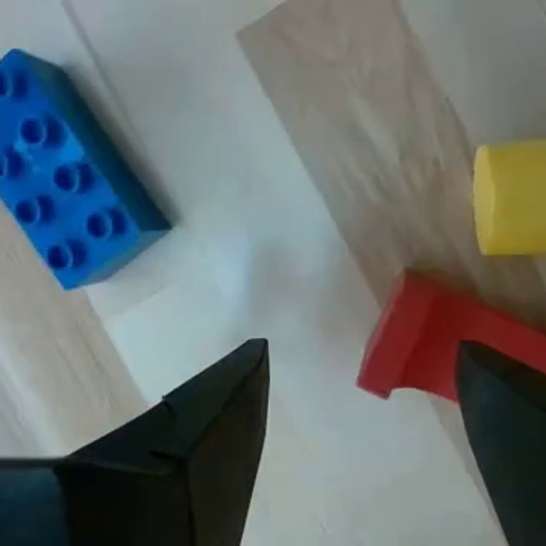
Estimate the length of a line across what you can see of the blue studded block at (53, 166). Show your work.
Actual span ≈ 3.7 cm
Endpoints: (4, 202), (105, 131)
Span in pixels = √((105 − 4)² + (202 − 131)²) = 123 px
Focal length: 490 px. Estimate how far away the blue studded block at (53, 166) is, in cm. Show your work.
Distance from the camera = focal length × actual span / span in pixels = 490 × 3.7 / 123 = 14.7 cm
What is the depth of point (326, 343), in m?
0.16
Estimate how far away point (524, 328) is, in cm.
13.5
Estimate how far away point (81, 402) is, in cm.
17.4
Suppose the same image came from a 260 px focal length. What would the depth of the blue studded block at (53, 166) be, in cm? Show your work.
Distance from the camera = focal length × actual span / span in pixels = 260 × 3.7 / 123 = 7.8 cm
